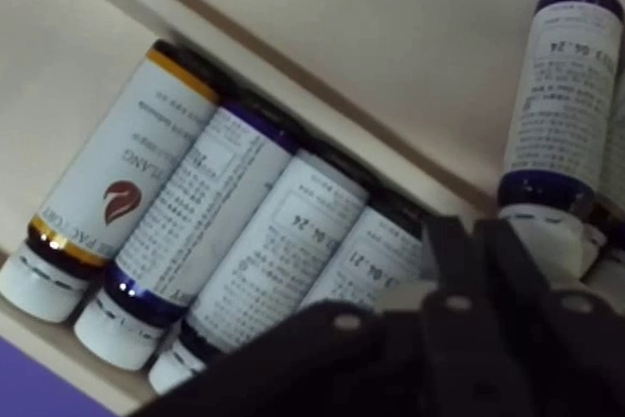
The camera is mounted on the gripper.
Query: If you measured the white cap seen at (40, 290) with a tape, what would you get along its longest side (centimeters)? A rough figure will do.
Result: 2 centimetres
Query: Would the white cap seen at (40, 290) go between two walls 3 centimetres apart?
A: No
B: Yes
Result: B
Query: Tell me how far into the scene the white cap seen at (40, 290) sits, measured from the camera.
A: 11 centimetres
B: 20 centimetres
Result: B
